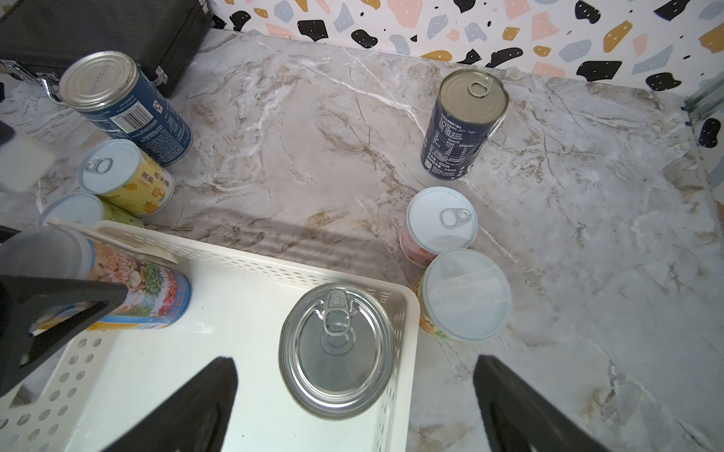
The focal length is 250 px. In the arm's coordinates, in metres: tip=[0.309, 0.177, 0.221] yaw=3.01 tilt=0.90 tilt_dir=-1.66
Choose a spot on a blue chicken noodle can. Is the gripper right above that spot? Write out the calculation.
Blue chicken noodle can: at (337, 348)
Spot straight below the gripper: (365, 360)
Gap right in the image ≈ -0.021 m
Gap up in the image ≈ 0.007 m
Image right, in the arm's axes = (cos(yaw), sin(yaw)) = (cos(3.01), sin(3.01)) = (-0.991, 0.131)
Image up, in the arm's axes = (-sin(yaw), cos(yaw)) = (-0.131, -0.991)
Move = gap right × image right + gap up × image up = -0.021 × (-0.991, 0.131) + 0.007 × (-0.131, -0.991) = (0.020, -0.010) m
Goal = tip + move = (0.309, 0.177) + (0.020, -0.010) = (0.329, 0.167) m
Length of the move = √(0.020² + (-0.010)²) = 0.022 m
Lined up (within 0.02 m)? 0.022 ≥ 0.02, so no
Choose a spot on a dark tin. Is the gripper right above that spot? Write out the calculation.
Dark tin: at (462, 121)
Spot straight below the gripper: (365, 360)
Gap right in the image ≈ 0.101 m
Gap up in the image ≈ 0.211 m
Image right, in the arm's axes = (cos(yaw), sin(yaw)) = (cos(3.01), sin(3.01)) = (-0.991, 0.131)
Image up, in the arm's axes = (-sin(yaw), cos(yaw)) = (-0.131, -0.991)
Move = gap right × image right + gap up × image up = 0.101 × (-0.991, 0.131) + 0.211 × (-0.131, -0.991) = (-0.128, -0.196) m
Goal = tip + move = (0.309, 0.177) + (-0.128, -0.196) = (0.181, -0.019) m
Length of the move = √((-0.128)² + (-0.196)²) = 0.234 m
Lined up (within 0.02 m)? 0.234 ≥ 0.02, so no
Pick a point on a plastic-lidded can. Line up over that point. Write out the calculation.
Plastic-lidded can: at (462, 293)
Spot straight below the gripper: (365, 360)
Gap right in the image ≈ 0.083 m
Gap up in the image ≈ 0.049 m
Image right, in the arm's axes = (cos(yaw), sin(yaw)) = (cos(3.01), sin(3.01)) = (-0.991, 0.131)
Image up, in the arm's axes = (-sin(yaw), cos(yaw)) = (-0.131, -0.991)
Move = gap right × image right + gap up × image up = 0.083 × (-0.991, 0.131) + 0.049 × (-0.131, -0.991) = (-0.089, -0.038) m
Goal = tip + move = (0.309, 0.177) + (-0.089, -0.038) = (0.220, 0.139) m
Length of the move = √((-0.089)² + (-0.038)²) = 0.097 m
Lined up already (within 0.02 m)? 0.097 ≥ 0.02, so no
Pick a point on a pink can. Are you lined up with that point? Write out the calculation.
Pink can: at (434, 226)
Spot straight below the gripper: (365, 360)
Gap right in the image ≈ 0.072 m
Gap up in the image ≈ 0.119 m
Image right, in the arm's axes = (cos(yaw), sin(yaw)) = (cos(3.01), sin(3.01)) = (-0.991, 0.131)
Image up, in the arm's axes = (-sin(yaw), cos(yaw)) = (-0.131, -0.991)
Move = gap right × image right + gap up × image up = 0.072 × (-0.991, 0.131) + 0.119 × (-0.131, -0.991) = (-0.087, -0.108) m
Goal = tip + move = (0.309, 0.177) + (-0.087, -0.108) = (0.222, 0.069) m
Length of the move = √((-0.087)² + (-0.108)²) = 0.139 m
Lined up (within 0.02 m)? 0.139 ≥ 0.02, so no
